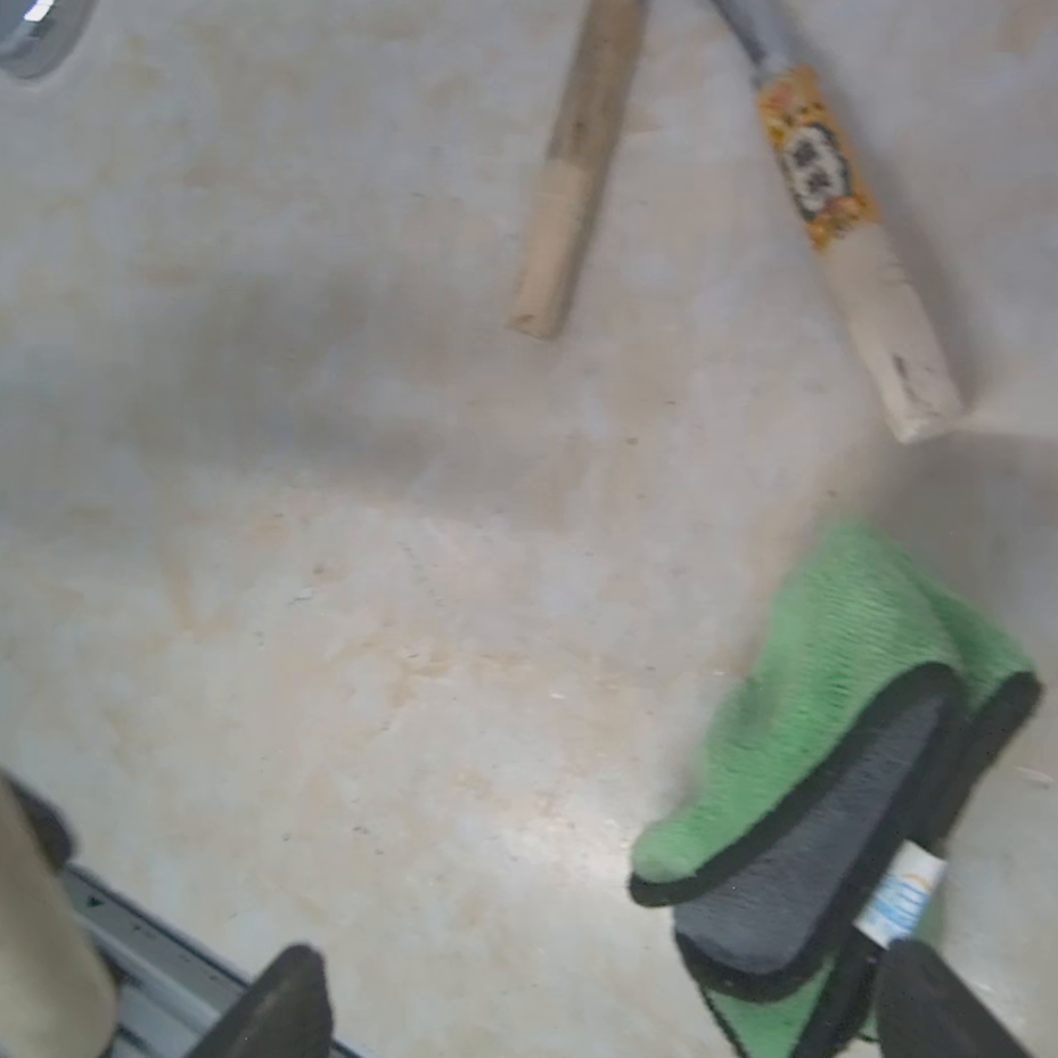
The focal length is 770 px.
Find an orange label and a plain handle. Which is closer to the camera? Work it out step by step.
Orange label: pixel (806, 136), depth: about 25.4 cm
Plain handle: pixel (587, 131), depth: about 29.6 cm
Compare the depths: 25.4 < 29.6
Closer to the camera: orange label
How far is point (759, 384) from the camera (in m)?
0.280
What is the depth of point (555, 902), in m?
0.318
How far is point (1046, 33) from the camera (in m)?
0.241
